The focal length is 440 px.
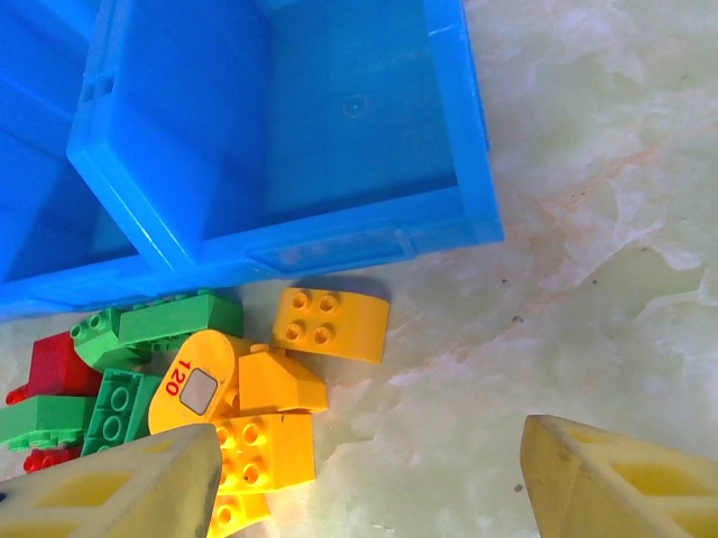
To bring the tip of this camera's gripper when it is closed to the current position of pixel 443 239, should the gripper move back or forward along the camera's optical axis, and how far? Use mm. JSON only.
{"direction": "forward", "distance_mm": 95}

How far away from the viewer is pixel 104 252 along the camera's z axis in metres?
0.318

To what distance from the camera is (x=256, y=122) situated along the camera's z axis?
27.8 cm

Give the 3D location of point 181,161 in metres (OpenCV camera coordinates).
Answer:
(-0.086, -0.051, 0.206)

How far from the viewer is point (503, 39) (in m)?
0.250

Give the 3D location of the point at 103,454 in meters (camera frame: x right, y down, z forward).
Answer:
(-0.045, 0.032, 0.076)

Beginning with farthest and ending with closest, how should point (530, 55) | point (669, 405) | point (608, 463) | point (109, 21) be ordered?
point (530, 55) → point (109, 21) → point (669, 405) → point (608, 463)

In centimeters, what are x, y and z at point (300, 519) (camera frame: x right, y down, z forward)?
(-3.0, 12.2, 21.1)

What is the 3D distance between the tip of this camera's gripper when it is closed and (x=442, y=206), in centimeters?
10.4

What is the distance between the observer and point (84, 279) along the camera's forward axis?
0.803 feet

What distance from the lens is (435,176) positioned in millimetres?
237

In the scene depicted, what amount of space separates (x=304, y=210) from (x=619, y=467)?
21.8cm

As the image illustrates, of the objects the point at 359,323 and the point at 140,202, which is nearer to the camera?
the point at 140,202

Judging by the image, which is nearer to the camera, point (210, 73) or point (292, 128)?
point (210, 73)

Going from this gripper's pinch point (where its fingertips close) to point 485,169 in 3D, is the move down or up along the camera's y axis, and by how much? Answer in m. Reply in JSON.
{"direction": "up", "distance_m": 0.072}

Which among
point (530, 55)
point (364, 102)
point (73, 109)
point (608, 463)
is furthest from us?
point (73, 109)

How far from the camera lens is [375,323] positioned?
8.59 inches

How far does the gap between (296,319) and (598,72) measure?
0.659 feet

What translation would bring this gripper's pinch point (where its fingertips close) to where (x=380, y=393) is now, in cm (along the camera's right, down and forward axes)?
(0.7, 2.5, 12.2)

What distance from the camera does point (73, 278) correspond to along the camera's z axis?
0.246m

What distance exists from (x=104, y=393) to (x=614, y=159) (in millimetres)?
303

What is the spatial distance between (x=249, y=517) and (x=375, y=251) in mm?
138

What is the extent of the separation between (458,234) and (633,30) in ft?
0.499

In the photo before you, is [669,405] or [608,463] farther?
[669,405]

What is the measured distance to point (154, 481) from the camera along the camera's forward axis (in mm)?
67

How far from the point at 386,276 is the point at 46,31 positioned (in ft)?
1.059

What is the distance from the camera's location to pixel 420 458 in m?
0.200
